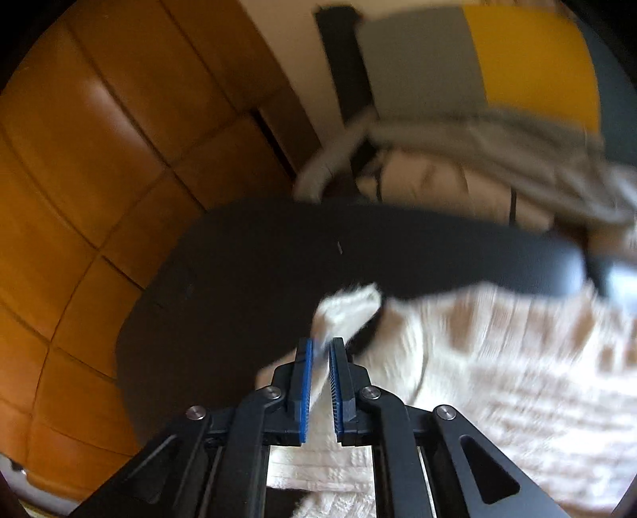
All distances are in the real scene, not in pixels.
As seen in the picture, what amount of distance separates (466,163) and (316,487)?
64.5 cm

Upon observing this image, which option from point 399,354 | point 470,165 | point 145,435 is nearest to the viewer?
point 399,354

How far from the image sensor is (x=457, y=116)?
1.662 ft

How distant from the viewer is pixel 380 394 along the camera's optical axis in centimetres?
7.1

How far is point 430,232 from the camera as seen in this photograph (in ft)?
1.043

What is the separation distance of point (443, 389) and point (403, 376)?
0.043 m

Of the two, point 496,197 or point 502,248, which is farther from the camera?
point 496,197

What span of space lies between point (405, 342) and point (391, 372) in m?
0.031

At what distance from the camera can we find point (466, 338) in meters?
0.203

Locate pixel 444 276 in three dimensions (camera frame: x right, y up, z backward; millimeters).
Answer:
(153, 0, -270)

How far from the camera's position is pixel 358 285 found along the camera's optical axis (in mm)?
317

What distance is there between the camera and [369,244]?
0.354m

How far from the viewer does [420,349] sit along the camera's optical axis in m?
0.213

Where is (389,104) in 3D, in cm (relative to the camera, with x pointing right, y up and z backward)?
(22.6, 54.7, -61.7)

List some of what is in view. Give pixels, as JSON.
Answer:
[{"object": "dark table", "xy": [247, 271]}, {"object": "sweater", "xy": [346, 311]}]

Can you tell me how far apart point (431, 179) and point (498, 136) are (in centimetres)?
23.0

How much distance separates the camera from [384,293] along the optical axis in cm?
29.4

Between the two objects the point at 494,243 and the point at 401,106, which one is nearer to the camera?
the point at 494,243
